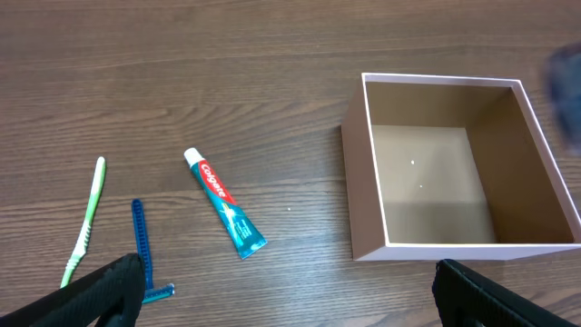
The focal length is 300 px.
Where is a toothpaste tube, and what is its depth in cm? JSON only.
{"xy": [249, 241], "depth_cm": 32.4}
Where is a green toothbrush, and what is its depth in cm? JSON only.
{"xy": [79, 251], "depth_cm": 31.4}
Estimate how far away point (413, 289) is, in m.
0.324
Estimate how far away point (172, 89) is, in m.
0.418
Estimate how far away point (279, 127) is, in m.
0.402
